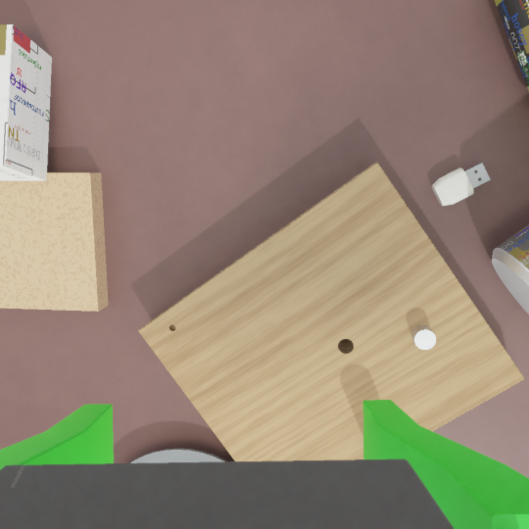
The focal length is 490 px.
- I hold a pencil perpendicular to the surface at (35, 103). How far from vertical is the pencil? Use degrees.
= 90
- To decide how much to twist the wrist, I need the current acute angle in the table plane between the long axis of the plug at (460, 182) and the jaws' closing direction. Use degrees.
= 28
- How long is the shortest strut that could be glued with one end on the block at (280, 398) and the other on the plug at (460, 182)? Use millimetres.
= 19
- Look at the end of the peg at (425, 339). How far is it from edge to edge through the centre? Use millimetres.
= 12
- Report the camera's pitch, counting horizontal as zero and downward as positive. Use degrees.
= 78
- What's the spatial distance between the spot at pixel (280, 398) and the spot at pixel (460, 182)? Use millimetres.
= 177
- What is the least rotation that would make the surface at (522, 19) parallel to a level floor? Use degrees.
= 61
